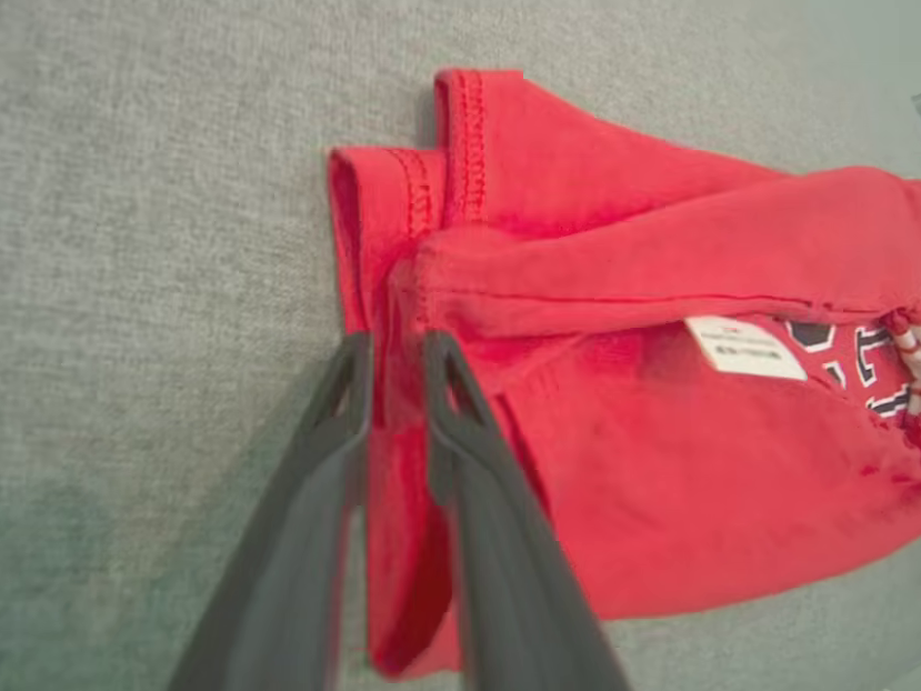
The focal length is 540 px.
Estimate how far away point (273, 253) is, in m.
0.110
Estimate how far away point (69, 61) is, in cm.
9.7
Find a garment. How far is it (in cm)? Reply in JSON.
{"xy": [556, 234], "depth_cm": 14.3}
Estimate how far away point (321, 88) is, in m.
0.123
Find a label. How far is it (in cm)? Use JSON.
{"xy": [739, 346], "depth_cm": 15.9}
